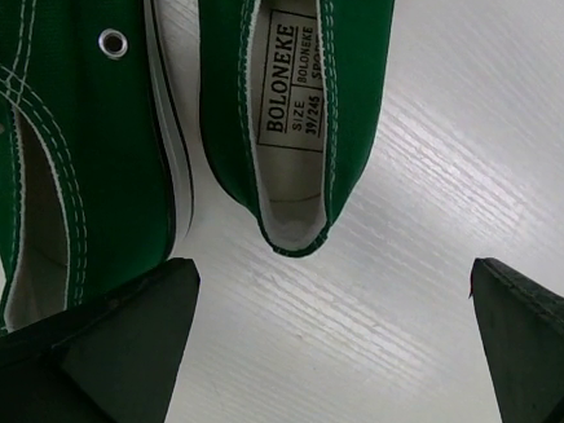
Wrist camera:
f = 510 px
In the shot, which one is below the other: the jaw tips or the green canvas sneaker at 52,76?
The jaw tips

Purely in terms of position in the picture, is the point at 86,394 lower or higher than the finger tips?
Lower

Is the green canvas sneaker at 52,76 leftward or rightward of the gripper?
Left

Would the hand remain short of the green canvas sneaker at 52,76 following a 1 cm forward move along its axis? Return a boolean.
True

